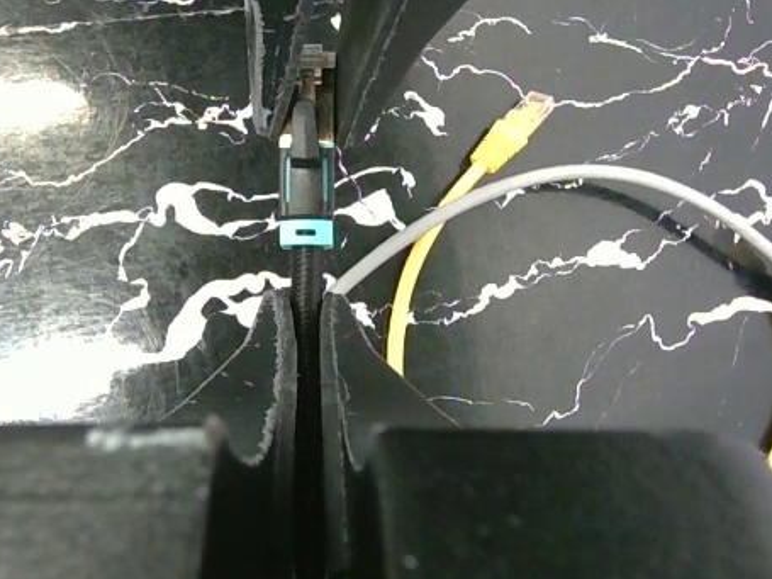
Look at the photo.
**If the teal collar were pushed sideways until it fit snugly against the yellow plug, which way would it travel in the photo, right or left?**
Right

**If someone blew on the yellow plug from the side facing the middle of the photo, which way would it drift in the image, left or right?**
Right

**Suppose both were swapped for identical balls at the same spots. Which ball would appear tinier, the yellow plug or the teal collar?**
The yellow plug

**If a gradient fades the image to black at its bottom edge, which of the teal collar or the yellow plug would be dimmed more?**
The teal collar

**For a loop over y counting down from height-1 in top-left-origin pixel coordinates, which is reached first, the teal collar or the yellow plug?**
The teal collar

